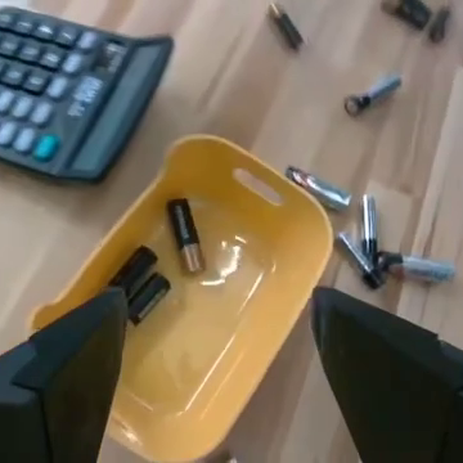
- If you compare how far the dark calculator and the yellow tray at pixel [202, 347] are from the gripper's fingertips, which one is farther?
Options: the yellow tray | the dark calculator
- the dark calculator
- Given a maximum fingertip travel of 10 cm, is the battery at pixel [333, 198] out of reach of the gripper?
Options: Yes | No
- Yes
